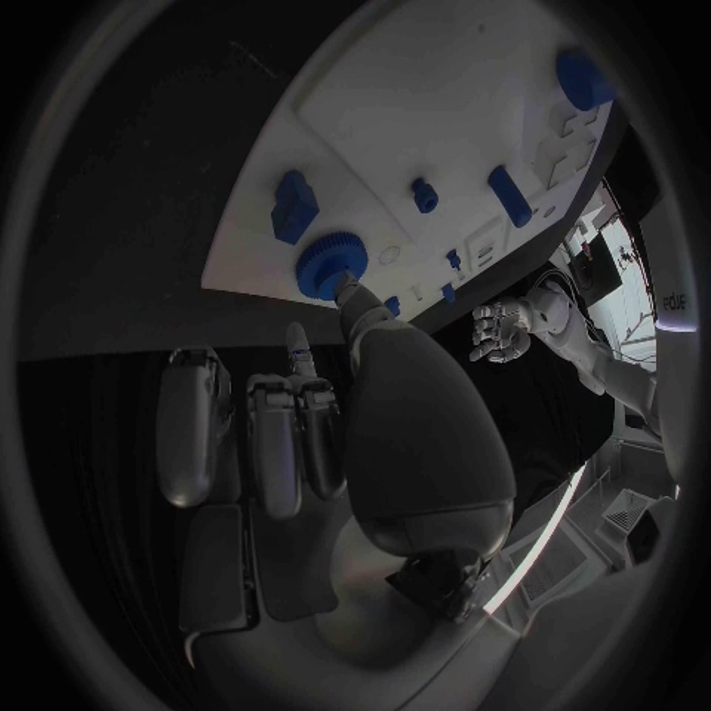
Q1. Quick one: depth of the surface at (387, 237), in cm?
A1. 16 centimeters

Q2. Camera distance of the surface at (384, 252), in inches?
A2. 7 inches

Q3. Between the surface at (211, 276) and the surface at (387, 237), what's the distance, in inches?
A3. 6 inches

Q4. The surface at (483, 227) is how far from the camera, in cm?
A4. 17 centimeters

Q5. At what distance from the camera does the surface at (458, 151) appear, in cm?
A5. 8 centimeters

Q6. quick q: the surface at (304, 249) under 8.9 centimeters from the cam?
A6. no

